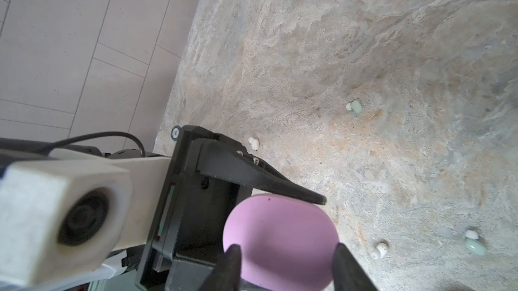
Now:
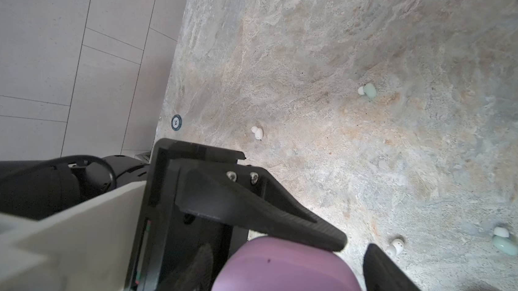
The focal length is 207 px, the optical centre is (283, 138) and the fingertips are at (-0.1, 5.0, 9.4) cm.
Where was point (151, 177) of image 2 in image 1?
[176, 153]
